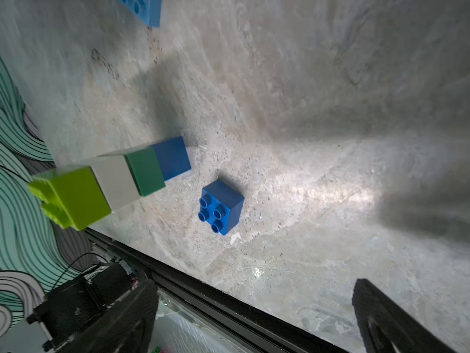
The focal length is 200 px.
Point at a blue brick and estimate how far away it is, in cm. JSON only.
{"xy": [221, 201], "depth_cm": 16.2}
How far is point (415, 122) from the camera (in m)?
0.092
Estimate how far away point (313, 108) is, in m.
0.115
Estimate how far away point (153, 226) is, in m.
0.306
